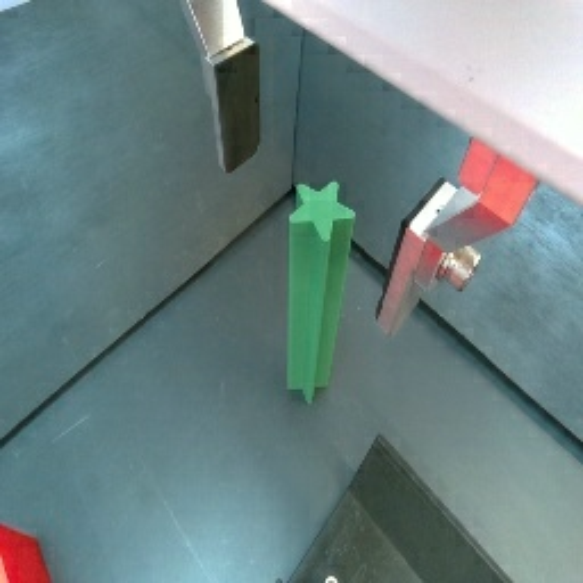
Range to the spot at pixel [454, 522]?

approx. 22.4 cm

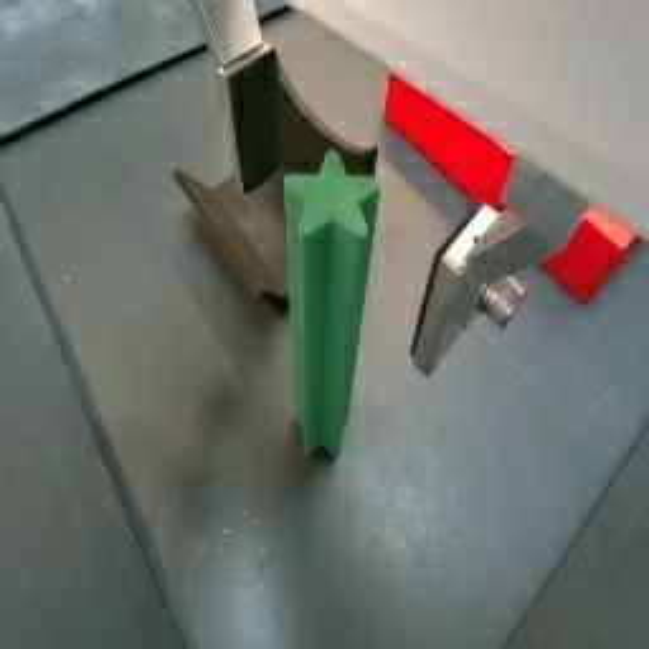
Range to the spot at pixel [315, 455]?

approx. 25.5 cm

